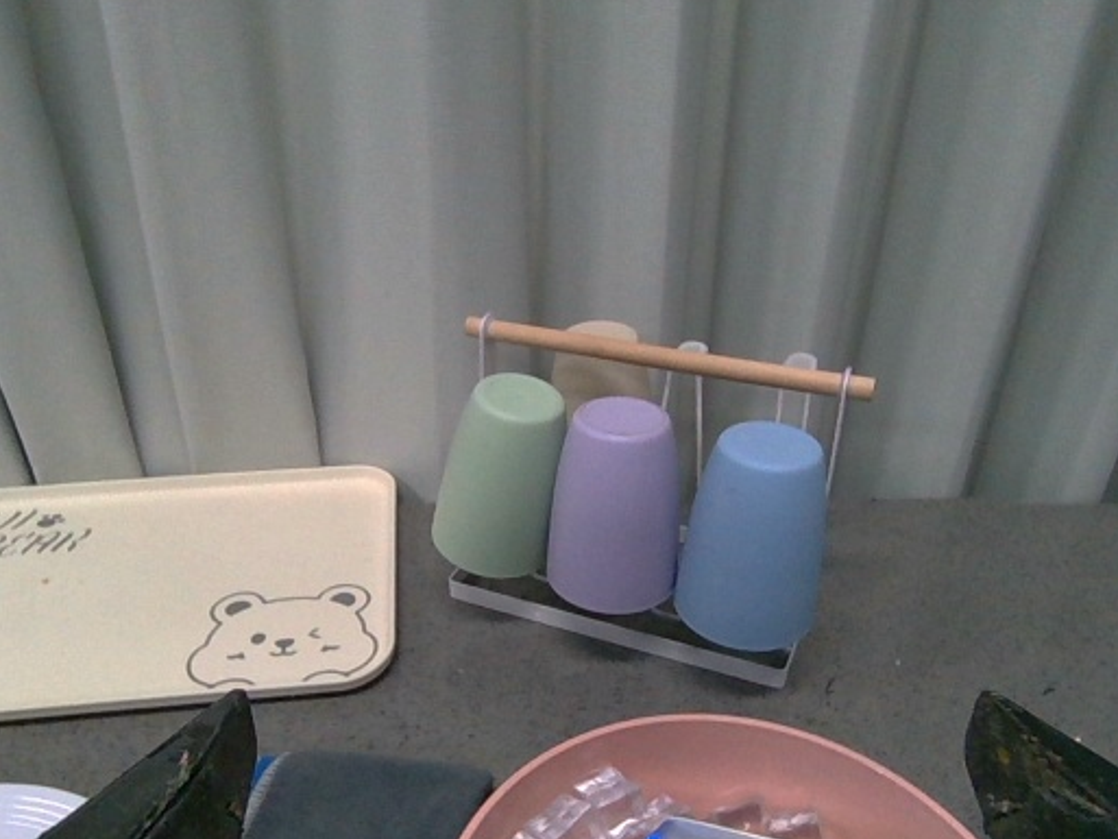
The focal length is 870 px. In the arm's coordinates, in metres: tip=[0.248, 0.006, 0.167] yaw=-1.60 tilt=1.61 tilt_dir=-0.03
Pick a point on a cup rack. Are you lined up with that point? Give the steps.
Cup rack: pixel (700, 360)
Where the gripper would land, going straight down: below the picture
Error right in the picture ≈ 0.090 m
Error up in the picture ≈ 0.407 m
Picture right, in the arm's axes = (cos(yaw), sin(yaw)) = (cos(-1.60), sin(-1.60)) = (-0.029, -1.000)
Picture up, in the arm's axes = (-sin(yaw), cos(yaw)) = (1.000, -0.029)
Move = error right × picture right + error up × picture up = 0.090 × (-0.029, -1.000) + 0.407 × (1.000, -0.029) = (0.404, -0.102) m
Goal = tip + move = (0.248, 0.006) + (0.404, -0.102) = (0.652, -0.096) m
Length of the move = √(0.404² + (-0.102)²) = 0.417 m
Lined up (within 0.02 m)? 0.417 ≥ 0.02, so no
